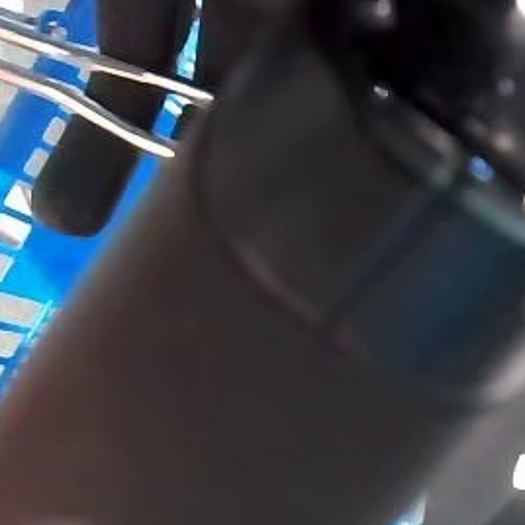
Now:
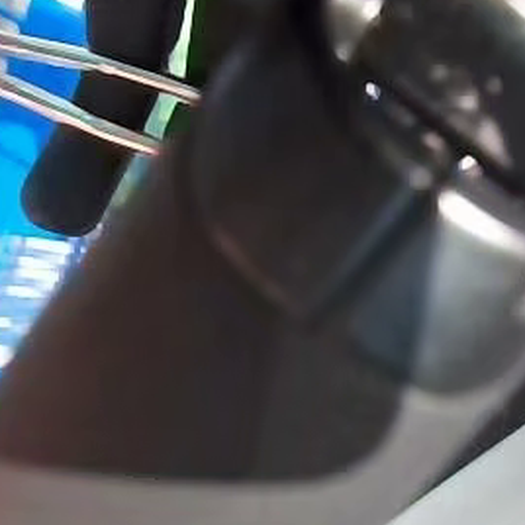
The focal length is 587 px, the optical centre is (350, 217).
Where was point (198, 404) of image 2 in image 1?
on the gripper
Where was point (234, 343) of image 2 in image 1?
on the gripper
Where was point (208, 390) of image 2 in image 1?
on the gripper
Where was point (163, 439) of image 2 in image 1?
on the gripper
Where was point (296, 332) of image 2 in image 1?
on the gripper
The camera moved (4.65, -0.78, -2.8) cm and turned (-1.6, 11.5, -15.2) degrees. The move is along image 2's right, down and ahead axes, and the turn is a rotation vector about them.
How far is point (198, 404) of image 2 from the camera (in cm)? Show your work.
Match in image 1: it moves with the camera, so can't triangulate
Depth ≈ 4.6 cm
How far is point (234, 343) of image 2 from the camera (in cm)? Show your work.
Match in image 1: it moves with the camera, so can't triangulate
Depth ≈ 4.6 cm
